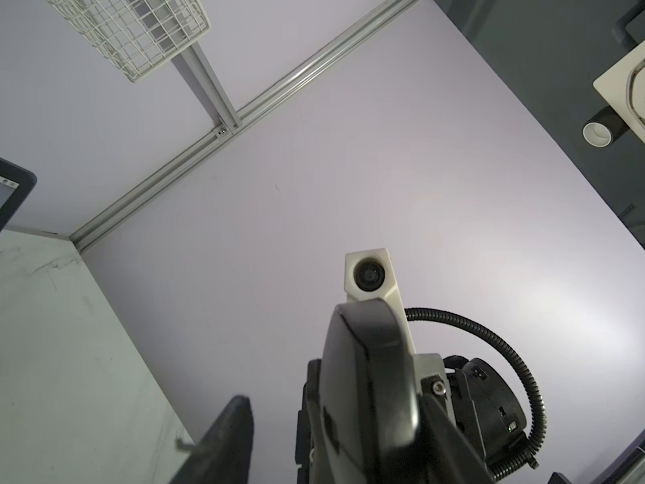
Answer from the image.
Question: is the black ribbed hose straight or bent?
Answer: it's bent into a curve.

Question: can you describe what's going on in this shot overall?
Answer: it's a view past dark gripper fingers and a smooth grey rounded object, with a black ribbed hose and a pale piece with a round dark opening nearby. behind them is a plain pale surface with a metal rail running along one edge. there's part of a white wire basket at the top, a marbled white surface at the left and a dark grey area in the top right.

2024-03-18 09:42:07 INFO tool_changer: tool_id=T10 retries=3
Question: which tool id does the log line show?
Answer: the log line shows tool id T10.

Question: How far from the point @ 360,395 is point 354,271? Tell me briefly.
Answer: It comes to 15.9 centimeters.

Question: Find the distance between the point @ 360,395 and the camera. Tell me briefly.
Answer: Close to 8.6 centimeters.

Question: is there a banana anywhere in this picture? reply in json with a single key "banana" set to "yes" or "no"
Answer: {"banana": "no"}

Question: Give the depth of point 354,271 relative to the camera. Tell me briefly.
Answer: Roughly 24.3 centimeters from the viewpoint.

